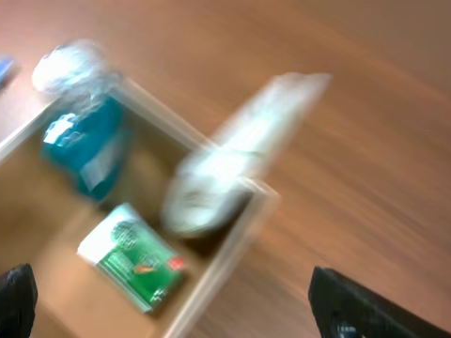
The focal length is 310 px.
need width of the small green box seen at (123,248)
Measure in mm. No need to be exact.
58
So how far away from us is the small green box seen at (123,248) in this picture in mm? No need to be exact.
292
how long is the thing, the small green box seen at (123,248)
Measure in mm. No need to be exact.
94
